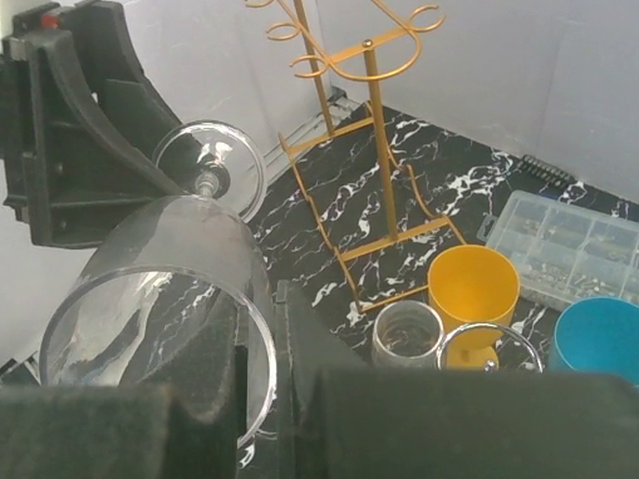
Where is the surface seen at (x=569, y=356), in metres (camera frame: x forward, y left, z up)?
(0.522, -0.228, -0.107)

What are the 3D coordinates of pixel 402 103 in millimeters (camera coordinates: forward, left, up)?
(925, -138, 230)

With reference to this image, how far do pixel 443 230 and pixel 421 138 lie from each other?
19.4 cm

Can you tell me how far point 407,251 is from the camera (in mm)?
753

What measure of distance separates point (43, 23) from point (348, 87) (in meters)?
0.79

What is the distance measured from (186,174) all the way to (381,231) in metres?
0.51

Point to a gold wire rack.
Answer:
(343, 40)

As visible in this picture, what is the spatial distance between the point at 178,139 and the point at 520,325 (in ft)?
1.66

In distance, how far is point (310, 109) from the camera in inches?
40.59

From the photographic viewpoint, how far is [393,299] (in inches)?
27.70

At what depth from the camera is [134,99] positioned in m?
0.29

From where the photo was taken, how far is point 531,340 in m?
0.65

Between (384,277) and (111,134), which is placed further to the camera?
(384,277)

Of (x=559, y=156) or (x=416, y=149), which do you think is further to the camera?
(x=416, y=149)

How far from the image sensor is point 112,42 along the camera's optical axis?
280mm

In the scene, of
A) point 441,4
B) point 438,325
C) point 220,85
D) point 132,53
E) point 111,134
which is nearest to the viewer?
point 111,134

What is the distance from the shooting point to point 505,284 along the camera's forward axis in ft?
1.75

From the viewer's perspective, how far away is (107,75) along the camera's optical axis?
0.947 ft
